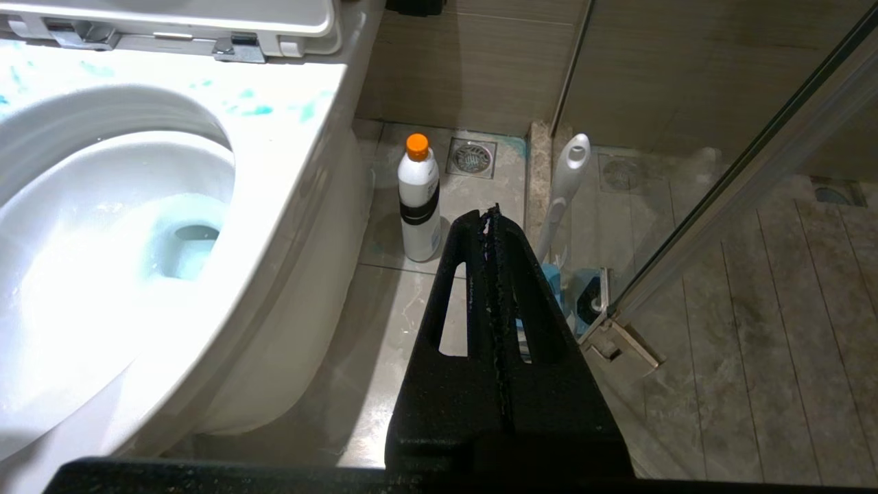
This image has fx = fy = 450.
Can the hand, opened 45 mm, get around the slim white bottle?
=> no
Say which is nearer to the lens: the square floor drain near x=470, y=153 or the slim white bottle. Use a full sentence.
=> Of the square floor drain near x=470, y=153 and the slim white bottle, the lower depth value goes to the slim white bottle.
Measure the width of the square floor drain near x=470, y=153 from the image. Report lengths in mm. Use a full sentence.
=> Side to side, the width of the square floor drain near x=470, y=153 is about 100 mm.
